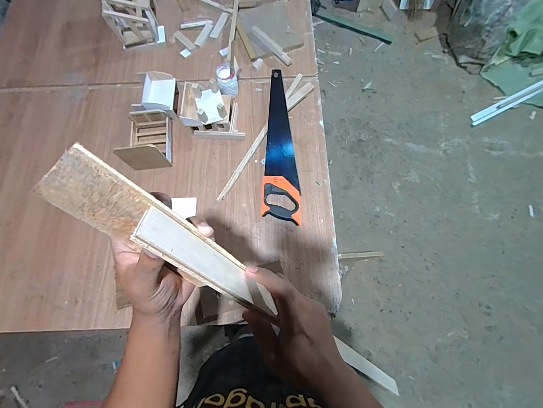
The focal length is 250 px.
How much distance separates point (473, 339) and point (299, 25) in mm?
1720

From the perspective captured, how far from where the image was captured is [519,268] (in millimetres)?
1410

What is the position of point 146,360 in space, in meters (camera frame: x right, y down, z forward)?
(-0.138, 0.172, 0.271)

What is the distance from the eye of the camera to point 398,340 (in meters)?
1.29

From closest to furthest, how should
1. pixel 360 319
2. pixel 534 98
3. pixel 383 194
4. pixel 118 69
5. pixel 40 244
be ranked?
pixel 40 244
pixel 118 69
pixel 360 319
pixel 383 194
pixel 534 98

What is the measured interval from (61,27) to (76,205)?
1251 millimetres

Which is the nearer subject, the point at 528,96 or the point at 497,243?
the point at 497,243

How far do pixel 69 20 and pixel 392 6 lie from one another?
2.14m

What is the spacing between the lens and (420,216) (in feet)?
4.92

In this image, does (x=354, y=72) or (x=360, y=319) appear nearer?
(x=360, y=319)

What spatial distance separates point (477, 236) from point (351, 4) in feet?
6.27

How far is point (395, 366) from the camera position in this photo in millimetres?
1254

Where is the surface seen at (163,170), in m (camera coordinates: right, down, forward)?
(-0.339, -0.106, 0.770)

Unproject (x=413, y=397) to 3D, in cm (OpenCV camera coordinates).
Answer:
(70.6, 96.1, 122.2)

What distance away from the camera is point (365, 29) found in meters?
1.91

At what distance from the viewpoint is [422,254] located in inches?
55.57

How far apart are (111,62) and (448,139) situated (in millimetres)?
1894

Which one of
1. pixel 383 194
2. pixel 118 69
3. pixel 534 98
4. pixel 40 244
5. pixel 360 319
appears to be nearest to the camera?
pixel 40 244

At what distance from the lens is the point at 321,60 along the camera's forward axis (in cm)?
180.3

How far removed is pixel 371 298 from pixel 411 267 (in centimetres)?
29.6

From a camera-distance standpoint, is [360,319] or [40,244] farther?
[360,319]

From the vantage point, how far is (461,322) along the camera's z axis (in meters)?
1.32

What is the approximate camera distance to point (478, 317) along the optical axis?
131.5 centimetres
